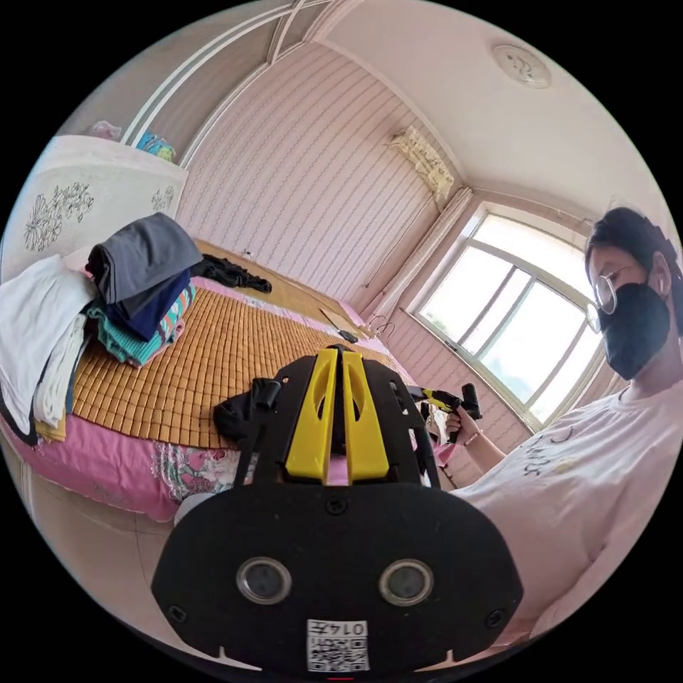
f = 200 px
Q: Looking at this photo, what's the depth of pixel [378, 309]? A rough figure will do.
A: 105 inches
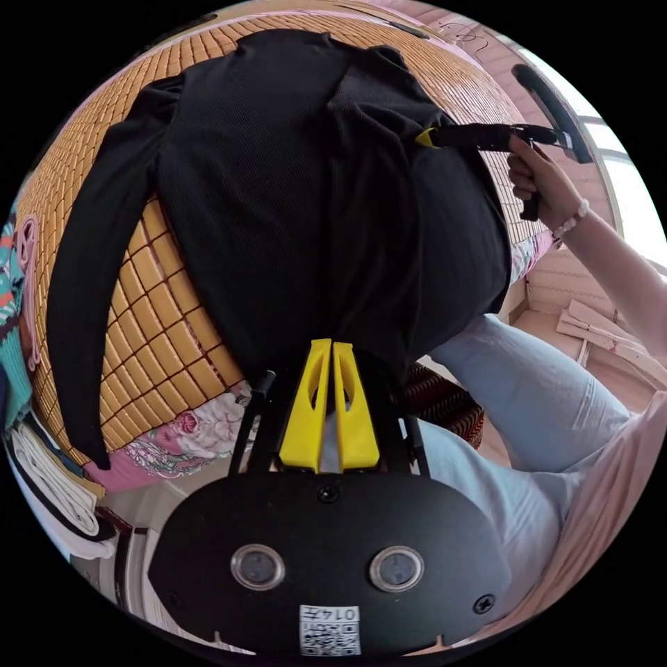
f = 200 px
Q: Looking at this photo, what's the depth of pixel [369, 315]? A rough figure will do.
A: 8 inches
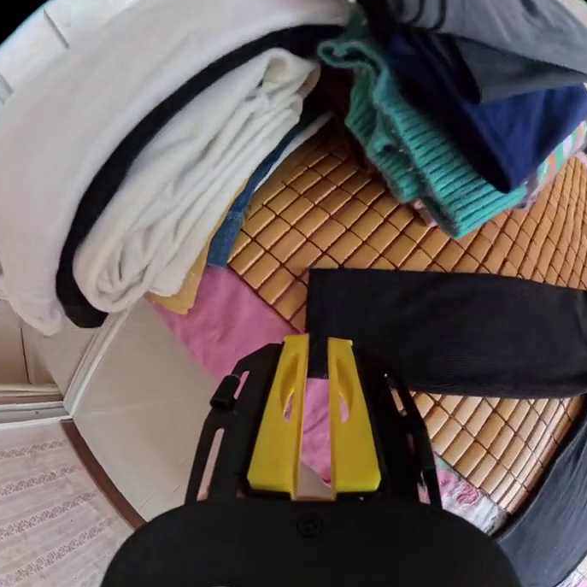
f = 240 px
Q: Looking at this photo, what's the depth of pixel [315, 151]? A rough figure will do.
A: 12 inches
